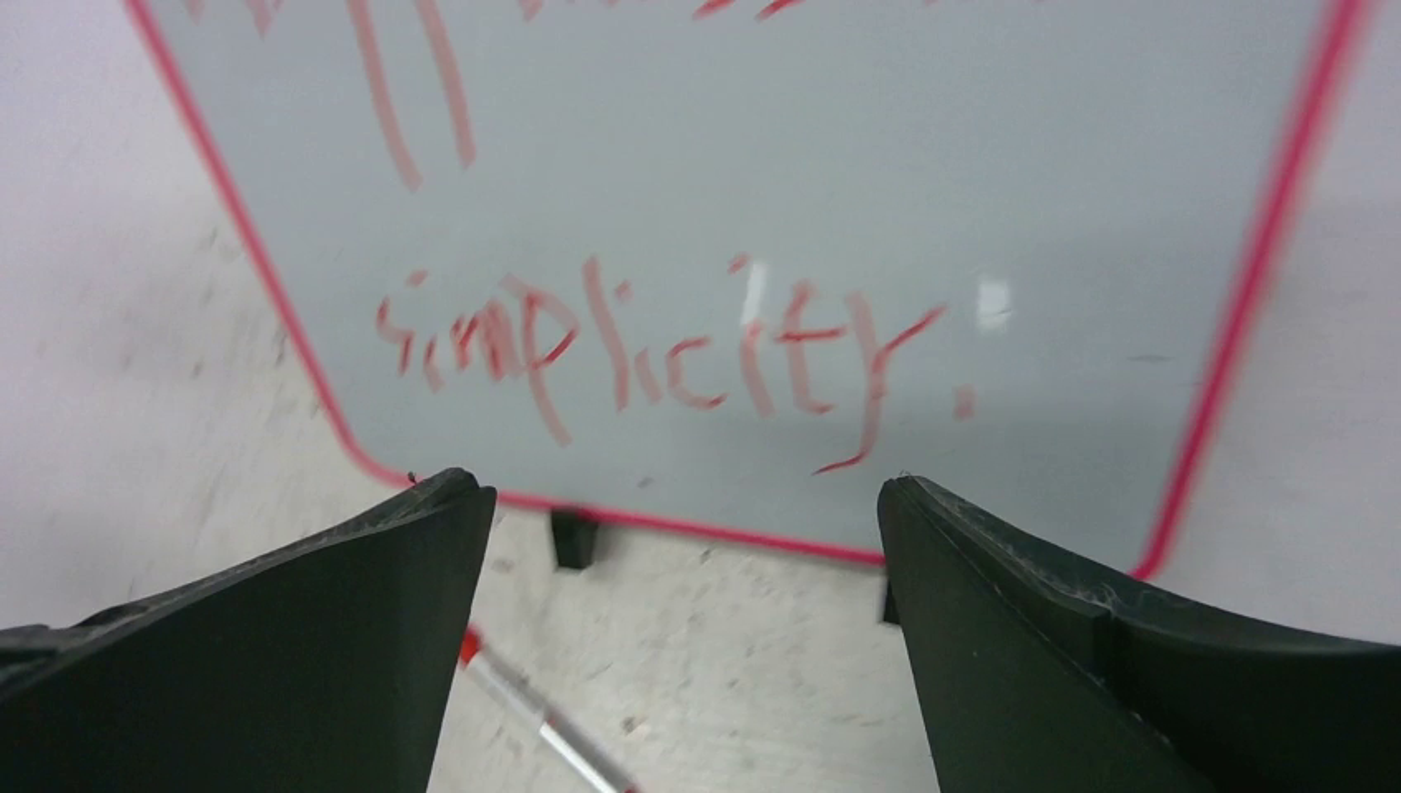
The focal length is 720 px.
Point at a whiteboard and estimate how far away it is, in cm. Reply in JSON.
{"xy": [712, 260], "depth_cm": 22.8}
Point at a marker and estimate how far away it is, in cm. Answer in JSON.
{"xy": [503, 681], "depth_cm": 33.7}
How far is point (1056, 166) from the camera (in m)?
0.181
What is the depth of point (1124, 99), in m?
0.168
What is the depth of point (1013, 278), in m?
0.200
